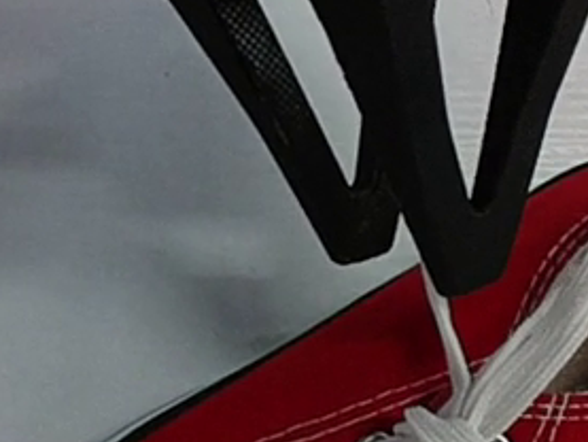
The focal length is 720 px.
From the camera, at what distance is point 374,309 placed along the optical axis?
16.5cm

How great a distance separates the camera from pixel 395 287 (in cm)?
17.1

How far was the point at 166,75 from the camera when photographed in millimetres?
225

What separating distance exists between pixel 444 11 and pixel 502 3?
2.2cm

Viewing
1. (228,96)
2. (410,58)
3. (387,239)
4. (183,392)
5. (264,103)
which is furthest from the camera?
(228,96)

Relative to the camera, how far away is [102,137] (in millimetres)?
217

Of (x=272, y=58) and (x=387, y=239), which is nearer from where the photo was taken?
(x=272, y=58)

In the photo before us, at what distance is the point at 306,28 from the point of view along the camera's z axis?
0.233 meters

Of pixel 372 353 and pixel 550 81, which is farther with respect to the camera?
pixel 372 353

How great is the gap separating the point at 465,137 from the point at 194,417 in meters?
0.123

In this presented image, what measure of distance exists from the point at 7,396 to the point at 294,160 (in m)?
0.112

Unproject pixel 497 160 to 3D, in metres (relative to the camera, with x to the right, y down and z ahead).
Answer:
(0.035, -0.010, 0.120)

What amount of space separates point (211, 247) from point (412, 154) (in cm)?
10.9

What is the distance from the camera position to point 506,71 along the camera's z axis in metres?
0.121

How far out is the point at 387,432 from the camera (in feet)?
0.464

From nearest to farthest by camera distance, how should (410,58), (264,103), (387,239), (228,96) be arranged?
(410,58), (264,103), (387,239), (228,96)

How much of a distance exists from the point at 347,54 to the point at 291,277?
0.357ft

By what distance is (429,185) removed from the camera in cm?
10.9

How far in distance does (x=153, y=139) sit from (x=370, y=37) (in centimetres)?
13.0

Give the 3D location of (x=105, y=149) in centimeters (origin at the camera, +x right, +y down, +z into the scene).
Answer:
(-5.8, -2.2, 21.5)

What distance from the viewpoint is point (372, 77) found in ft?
0.337

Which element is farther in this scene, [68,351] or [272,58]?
[68,351]

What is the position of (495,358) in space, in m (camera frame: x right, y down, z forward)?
(0.037, 0.025, 0.127)
